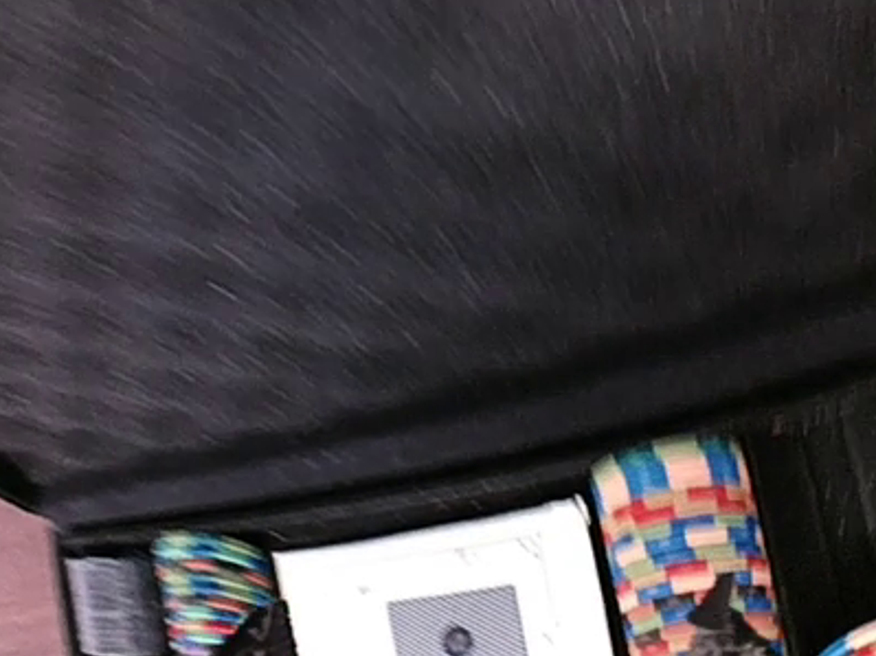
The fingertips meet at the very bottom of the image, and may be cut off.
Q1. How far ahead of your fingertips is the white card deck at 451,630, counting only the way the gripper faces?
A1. 6.3 cm.

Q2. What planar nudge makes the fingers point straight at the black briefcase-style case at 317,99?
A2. Left: 2.9 cm / up: 6.1 cm.

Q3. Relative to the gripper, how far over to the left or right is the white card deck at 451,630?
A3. Left: 0.9 cm.

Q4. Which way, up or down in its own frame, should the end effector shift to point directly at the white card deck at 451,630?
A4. Down.

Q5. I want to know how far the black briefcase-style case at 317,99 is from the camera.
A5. 12.3 cm.

